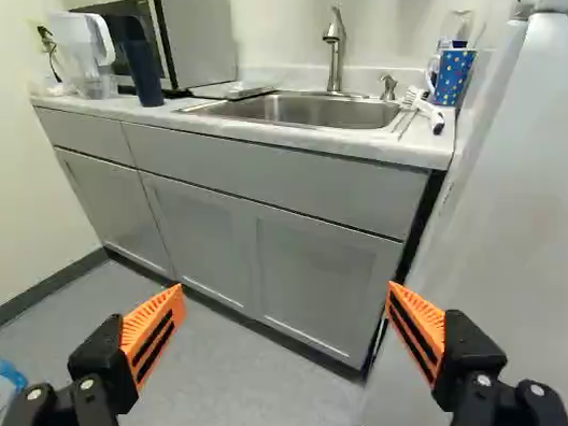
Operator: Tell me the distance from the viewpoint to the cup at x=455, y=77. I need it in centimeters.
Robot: I'd say 73.4 cm.
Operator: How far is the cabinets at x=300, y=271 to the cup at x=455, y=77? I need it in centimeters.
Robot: Approximately 69.4 cm.
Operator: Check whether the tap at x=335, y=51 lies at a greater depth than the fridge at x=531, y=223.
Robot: Yes
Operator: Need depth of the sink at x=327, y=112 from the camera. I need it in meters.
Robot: It's roughly 0.939 m from the lens.
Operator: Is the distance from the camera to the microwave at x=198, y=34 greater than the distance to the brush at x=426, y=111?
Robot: Yes
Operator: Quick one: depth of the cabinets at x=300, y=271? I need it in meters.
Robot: Maybe 0.752 m.
